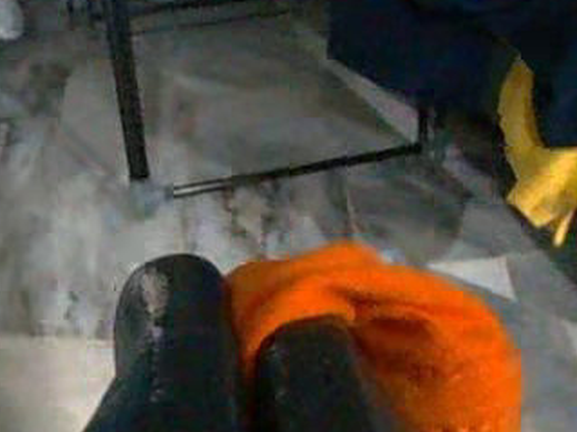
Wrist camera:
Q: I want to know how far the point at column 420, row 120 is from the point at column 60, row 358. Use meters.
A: That's roughly 0.800 meters.
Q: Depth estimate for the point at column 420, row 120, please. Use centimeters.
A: 141.5 centimeters, roughly.
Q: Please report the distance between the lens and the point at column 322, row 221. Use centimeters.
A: Roughly 127.0 centimeters from the viewpoint.
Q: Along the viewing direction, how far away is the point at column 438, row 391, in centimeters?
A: It's about 8.8 centimeters away.
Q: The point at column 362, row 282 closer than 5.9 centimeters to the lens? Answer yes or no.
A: No
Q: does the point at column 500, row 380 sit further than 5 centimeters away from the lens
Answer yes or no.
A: Yes
